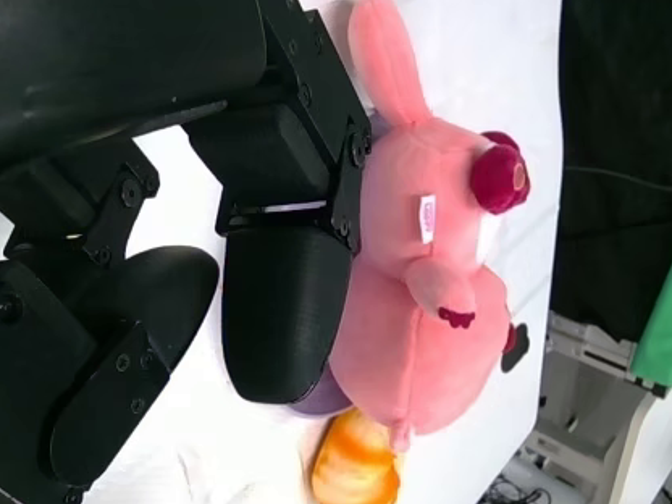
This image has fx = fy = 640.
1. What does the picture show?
A black robot gripper is next to a pink plush toy on a white surface, with an orange object and something purple partly visible nearby.
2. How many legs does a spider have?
Eight legs
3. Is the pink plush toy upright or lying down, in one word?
Lying
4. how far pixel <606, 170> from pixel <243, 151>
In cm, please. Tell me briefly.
91.1 cm or so.
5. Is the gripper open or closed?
At least partly open
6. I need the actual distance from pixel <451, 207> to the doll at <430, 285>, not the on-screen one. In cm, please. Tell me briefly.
roughly 4.2 cm
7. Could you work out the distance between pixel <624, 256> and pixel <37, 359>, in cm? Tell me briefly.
It's about 100.6 cm.
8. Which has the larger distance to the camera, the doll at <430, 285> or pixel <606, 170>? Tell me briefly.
Pixel <606, 170> lies farther out.
